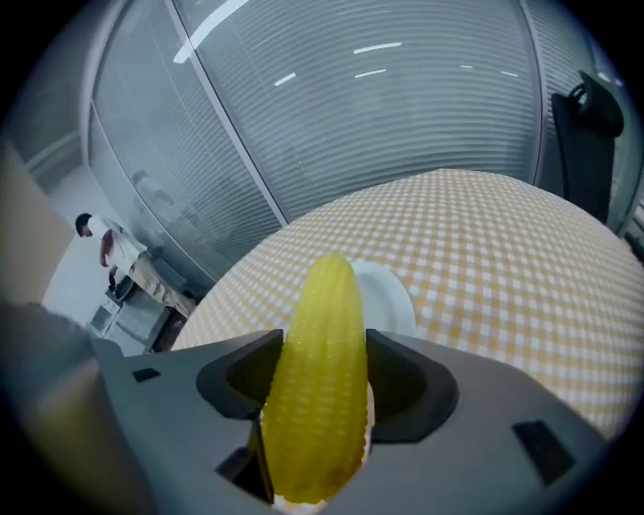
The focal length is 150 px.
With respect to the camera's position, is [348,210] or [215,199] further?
[215,199]

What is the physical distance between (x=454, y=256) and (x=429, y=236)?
49 millimetres

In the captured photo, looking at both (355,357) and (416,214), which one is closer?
(355,357)

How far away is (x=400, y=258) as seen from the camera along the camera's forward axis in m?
0.18

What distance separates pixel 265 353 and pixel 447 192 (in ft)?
1.26

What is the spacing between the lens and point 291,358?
0.07 meters

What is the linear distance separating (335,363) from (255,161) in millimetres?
619

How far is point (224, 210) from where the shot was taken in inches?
25.78

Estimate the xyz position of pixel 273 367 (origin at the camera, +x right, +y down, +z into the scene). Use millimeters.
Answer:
(-27, 61, 70)

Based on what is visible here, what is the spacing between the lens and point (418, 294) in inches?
5.59

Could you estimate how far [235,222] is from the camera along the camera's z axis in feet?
2.29

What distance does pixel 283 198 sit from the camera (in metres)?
0.56

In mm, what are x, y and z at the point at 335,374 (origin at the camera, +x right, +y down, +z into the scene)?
(7, 58, 63)

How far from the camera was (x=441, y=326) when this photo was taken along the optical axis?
110mm

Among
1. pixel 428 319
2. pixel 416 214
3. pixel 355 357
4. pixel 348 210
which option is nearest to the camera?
pixel 355 357

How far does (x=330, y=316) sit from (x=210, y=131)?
0.72 meters

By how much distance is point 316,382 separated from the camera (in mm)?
61

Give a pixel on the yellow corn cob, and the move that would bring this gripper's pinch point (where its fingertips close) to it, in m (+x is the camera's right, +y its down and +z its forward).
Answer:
[322, 371], offset (0.007, 0.004, -0.042)
